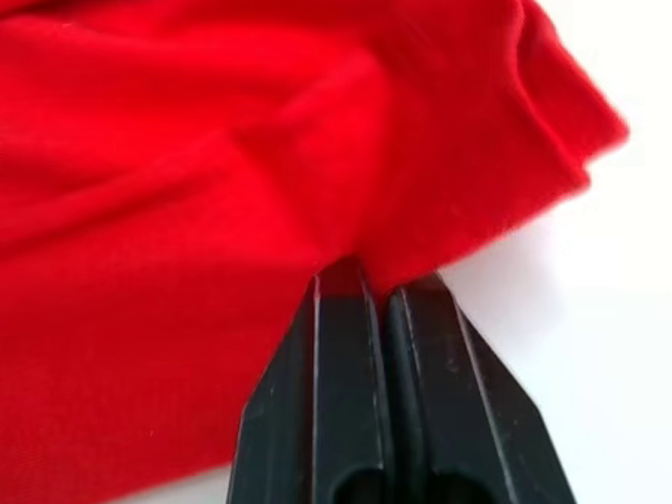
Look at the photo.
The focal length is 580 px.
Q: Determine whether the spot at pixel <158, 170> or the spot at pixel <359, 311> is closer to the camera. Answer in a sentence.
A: Of the spot at pixel <158, 170> and the spot at pixel <359, 311>, the shallower in depth is the spot at pixel <359, 311>.
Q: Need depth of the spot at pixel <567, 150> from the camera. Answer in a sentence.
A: In this image, the depth of the spot at pixel <567, 150> is roughly 73 mm.
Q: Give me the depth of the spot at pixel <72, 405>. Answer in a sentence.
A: The range from the camera to the spot at pixel <72, 405> is 96 mm.
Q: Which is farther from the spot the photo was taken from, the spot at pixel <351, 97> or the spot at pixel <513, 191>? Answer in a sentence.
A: Between the spot at pixel <513, 191> and the spot at pixel <351, 97>, the one that lies farther from the camera is the spot at pixel <351, 97>.
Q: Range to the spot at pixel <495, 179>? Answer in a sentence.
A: The z-distance from the camera to the spot at pixel <495, 179> is 79 mm.
